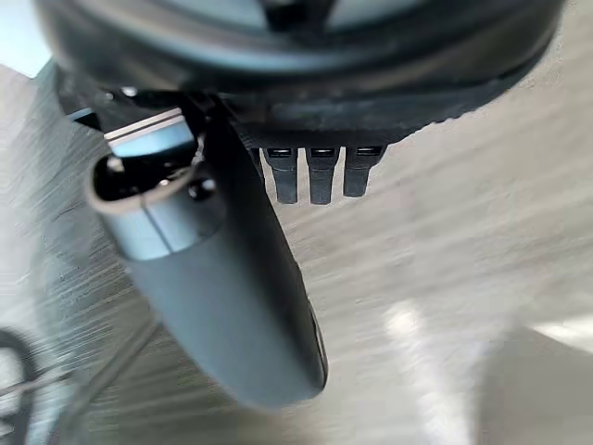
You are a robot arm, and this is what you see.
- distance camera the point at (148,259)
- 48 mm
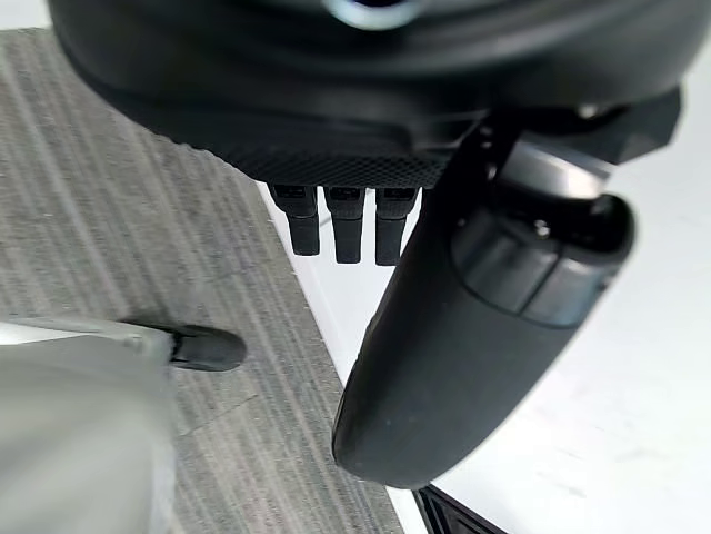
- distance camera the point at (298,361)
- 636 mm
